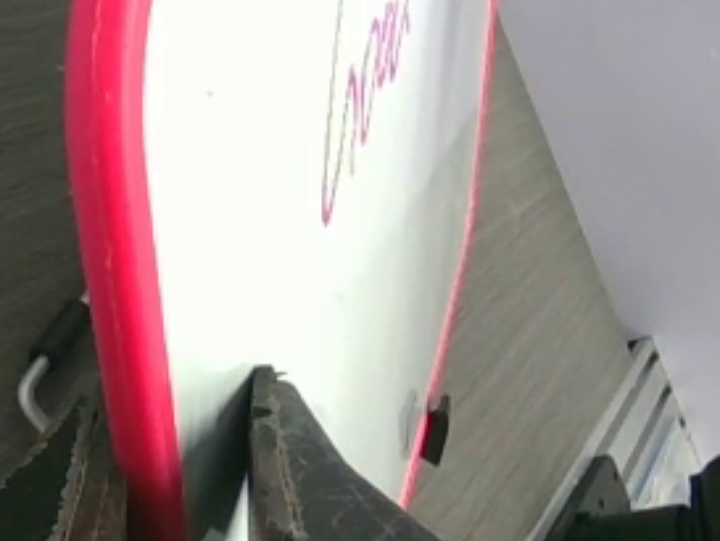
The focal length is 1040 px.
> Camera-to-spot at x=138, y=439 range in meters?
0.109
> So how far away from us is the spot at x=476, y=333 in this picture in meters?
0.601
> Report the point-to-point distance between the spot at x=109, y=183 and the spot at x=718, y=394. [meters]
0.837
